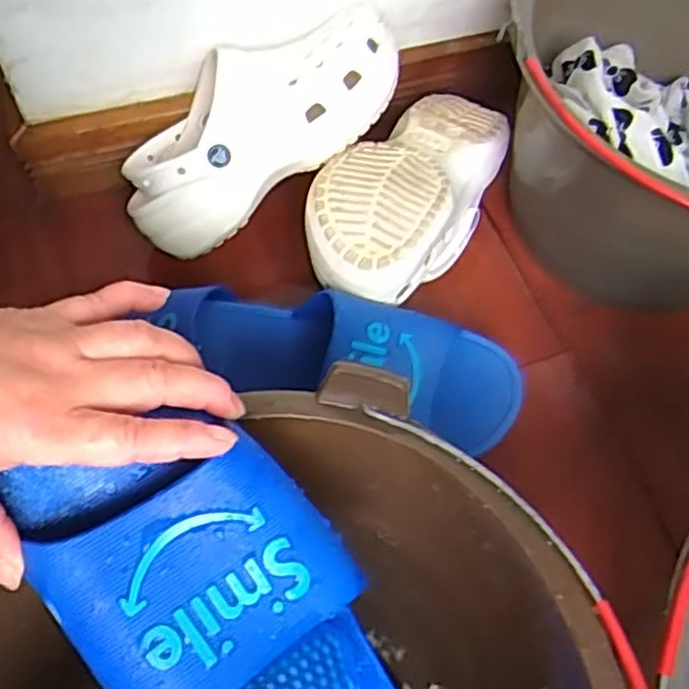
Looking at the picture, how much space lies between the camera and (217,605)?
0.282m

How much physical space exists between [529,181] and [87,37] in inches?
14.30

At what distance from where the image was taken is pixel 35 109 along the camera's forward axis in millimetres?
563

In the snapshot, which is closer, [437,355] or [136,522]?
[136,522]

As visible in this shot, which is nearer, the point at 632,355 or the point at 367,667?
the point at 367,667

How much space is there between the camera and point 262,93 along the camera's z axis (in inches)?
20.65

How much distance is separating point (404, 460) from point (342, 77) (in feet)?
1.004

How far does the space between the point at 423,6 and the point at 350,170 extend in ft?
0.607

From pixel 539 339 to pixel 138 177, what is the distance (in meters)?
0.334

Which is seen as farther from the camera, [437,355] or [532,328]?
[532,328]

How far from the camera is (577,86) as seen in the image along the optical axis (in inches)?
20.45

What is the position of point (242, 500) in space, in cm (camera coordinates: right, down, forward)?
(-4.1, 6.2, 29.3)

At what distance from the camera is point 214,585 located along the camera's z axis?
284 mm

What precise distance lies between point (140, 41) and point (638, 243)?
0.389 m

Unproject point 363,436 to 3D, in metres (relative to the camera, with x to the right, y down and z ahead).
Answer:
(0.009, 0.043, 0.340)

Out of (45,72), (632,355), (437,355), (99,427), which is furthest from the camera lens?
(632,355)

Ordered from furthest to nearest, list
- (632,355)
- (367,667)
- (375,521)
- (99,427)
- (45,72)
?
(632,355), (45,72), (375,521), (367,667), (99,427)

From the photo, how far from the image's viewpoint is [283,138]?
525 mm

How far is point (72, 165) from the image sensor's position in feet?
1.960

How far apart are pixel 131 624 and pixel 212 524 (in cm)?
4.6

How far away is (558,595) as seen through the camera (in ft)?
0.990

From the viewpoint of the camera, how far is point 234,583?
0.939 feet

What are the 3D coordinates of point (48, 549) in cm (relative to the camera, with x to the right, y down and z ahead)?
(-11.1, 7.7, 27.4)
